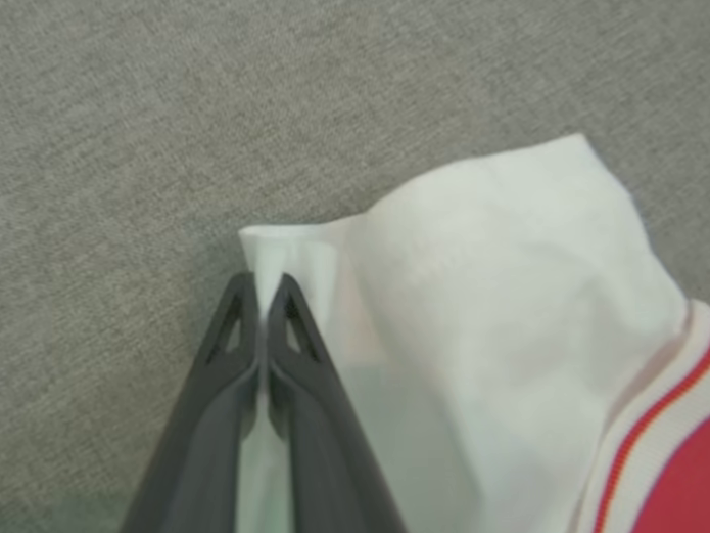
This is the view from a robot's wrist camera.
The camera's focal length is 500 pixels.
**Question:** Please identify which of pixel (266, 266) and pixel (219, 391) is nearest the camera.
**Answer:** Pixel (219, 391)

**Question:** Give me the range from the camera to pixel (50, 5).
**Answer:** 11.5 centimetres

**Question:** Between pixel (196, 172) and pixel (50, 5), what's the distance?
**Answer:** 6.1 centimetres

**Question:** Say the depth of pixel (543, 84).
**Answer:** 14.5 centimetres

